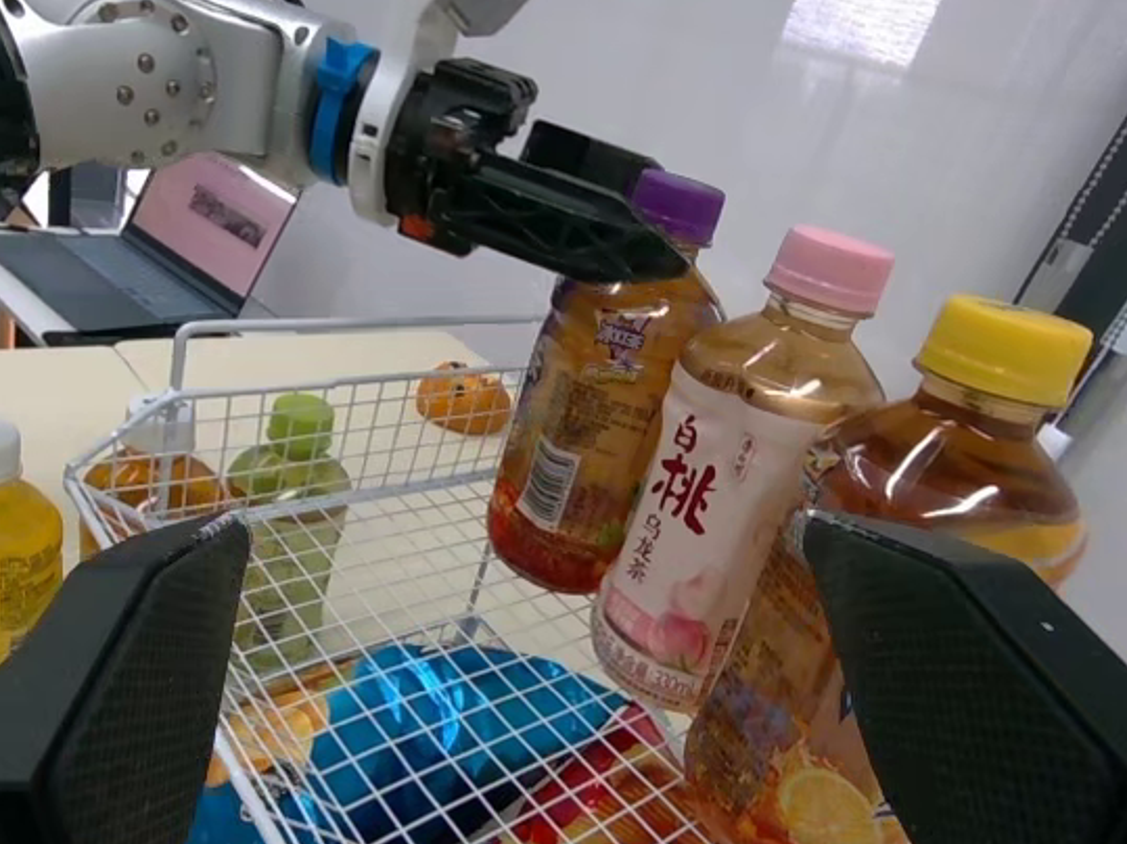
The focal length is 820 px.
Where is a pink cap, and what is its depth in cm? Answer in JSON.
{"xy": [837, 270], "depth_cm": 21.7}
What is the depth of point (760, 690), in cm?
21.9
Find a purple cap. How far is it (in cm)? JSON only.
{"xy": [680, 205], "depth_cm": 25.8}
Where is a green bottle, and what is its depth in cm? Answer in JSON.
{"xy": [289, 469], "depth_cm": 38.2}
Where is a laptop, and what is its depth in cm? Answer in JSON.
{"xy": [187, 258], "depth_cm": 116.0}
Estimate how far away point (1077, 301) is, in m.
0.611
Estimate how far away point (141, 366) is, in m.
0.705
